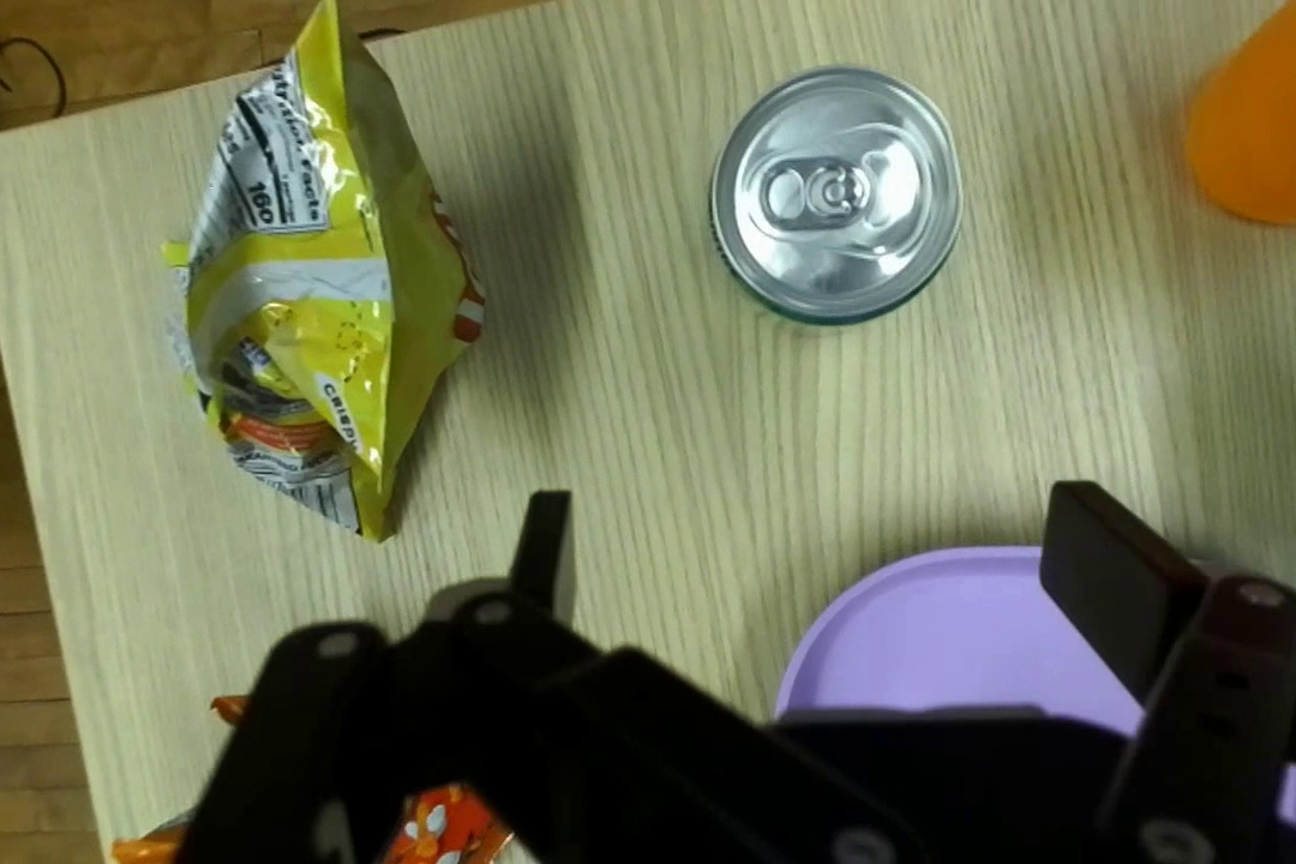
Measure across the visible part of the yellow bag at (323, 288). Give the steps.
True size ≈ 11.9 cm
Edges: (242, 468), (404, 112)
Apparent size = sqrt((404 - 242)^2 + (468 - 112)^2) = 391 px
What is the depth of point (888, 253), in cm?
19.0
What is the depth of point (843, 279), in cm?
19.2
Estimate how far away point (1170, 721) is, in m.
0.087
